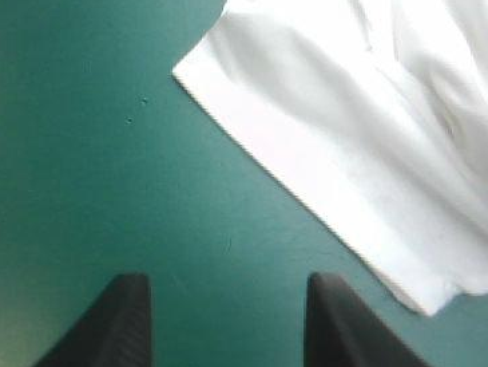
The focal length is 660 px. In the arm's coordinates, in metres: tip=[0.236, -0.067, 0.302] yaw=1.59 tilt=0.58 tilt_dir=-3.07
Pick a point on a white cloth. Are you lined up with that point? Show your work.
White cloth: at (357, 64)
Where the gripper would land: (246, 300)
Gap right in the image ≈ 0.065 m
Gap up in the image ≈ 0.125 m
Image right, in the arm's axes = (cos(yaw), sin(yaw)) = (cos(1.59), sin(1.59)) = (-0.019, 1.000)
Image up, in the arm's axes = (-sin(yaw), cos(yaw)) = (-1.000, -0.019)
Move = gap right × image right + gap up × image up = 0.065 × (-0.019, 1.000) + 0.125 × (-1.000, -0.019) = (-0.126, 0.063) m
New position = tip + move = (0.236, -0.067) + (-0.126, 0.063) = (0.110, -0.004) m
Length of the move = √((-0.126)² + 0.063²) = 0.141 m
Lined up (within 0.02 m)? 0.141 ≥ 0.02, so no
